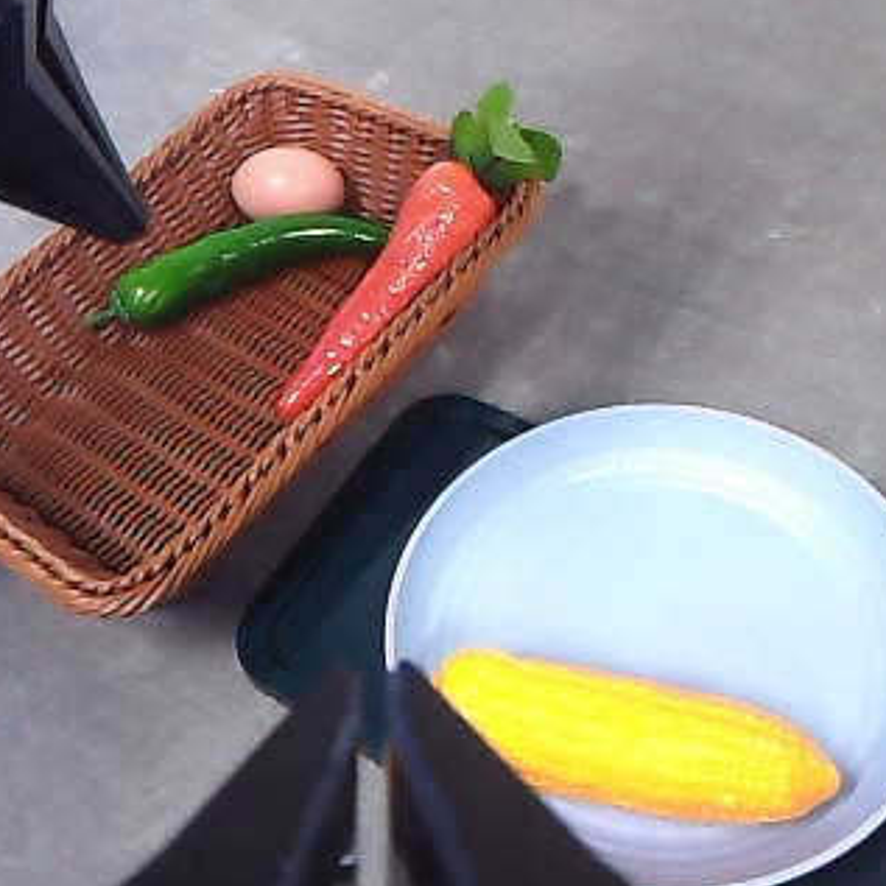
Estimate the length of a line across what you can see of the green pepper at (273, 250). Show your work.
True size ≈ 13.4 cm
Opposite edges: (106, 305), (367, 220)
Apparent size = √((367 − 106)² + (305 − 220)²) = 274 px
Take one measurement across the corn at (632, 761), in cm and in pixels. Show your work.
True size ≈ 4.1 cm
Opposite edges: (623, 806), (648, 682)
Apparent size = √((648 − 623)² + (806 − 682)²) = 126 px
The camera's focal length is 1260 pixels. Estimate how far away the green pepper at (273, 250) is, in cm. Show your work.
Distance from the camera = focal length × true size / apparent size = 1260 × 13.4 / 274 = 61.6 cm
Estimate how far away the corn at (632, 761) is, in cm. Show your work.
Distance from the camera = focal length × true size / apparent size = 1260 × 4.1 / 126 = 41.0 cm
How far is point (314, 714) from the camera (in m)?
0.11
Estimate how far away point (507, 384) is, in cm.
58.5
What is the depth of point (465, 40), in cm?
76.6
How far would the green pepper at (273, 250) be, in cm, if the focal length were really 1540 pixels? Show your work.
Distance from the camera = focal length × true size / apparent size = 1540 × 13.4 / 274 = 75.3 cm
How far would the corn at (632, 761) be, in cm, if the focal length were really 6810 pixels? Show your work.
Distance from the camera = focal length × true size / apparent size = 6810 × 4.1 / 126 = 221.6 cm
